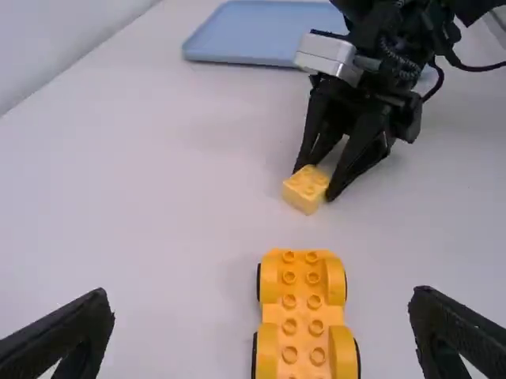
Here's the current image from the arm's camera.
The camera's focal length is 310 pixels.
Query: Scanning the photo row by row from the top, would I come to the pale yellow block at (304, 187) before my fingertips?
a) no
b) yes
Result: b)
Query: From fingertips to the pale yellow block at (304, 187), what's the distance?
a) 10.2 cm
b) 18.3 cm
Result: b)
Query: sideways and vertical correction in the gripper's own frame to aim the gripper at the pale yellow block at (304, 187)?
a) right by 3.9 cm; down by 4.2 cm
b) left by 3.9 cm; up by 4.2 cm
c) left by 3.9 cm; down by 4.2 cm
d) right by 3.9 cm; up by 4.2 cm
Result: a)
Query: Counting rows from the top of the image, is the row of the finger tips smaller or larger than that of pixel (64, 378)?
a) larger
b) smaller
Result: b)
